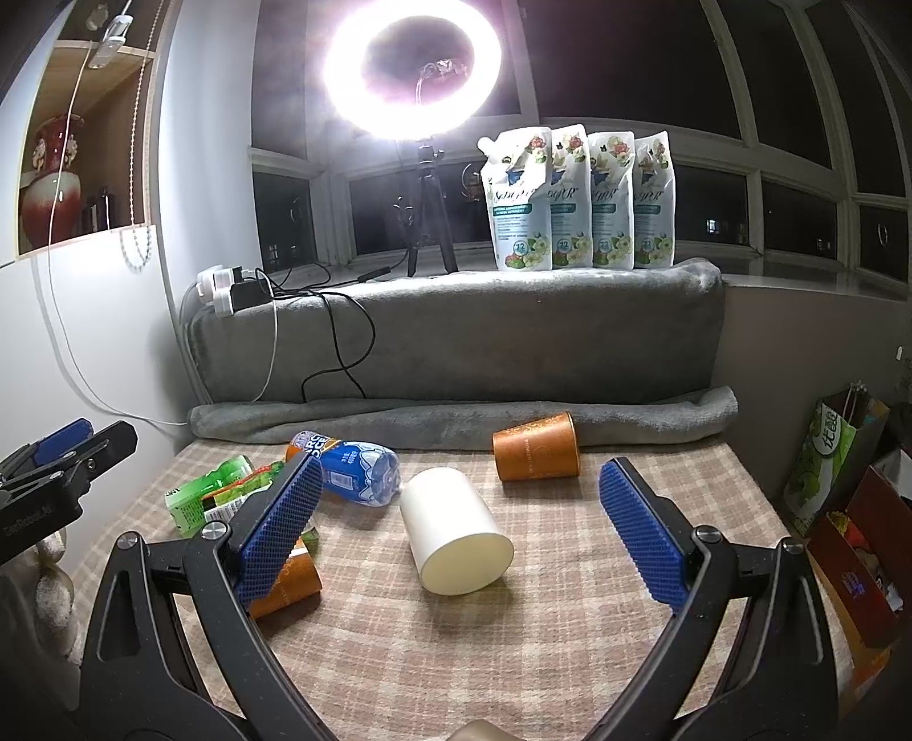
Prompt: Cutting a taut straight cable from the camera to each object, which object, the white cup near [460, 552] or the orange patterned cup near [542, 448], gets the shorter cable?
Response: The white cup.

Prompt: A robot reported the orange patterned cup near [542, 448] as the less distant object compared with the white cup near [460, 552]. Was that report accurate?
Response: No.

